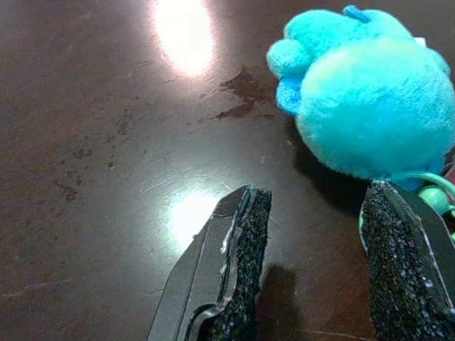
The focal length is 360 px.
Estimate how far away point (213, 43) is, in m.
0.212
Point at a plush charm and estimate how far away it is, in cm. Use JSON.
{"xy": [368, 93], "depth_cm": 12.2}
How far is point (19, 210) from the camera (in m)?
0.145
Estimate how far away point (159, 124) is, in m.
0.173
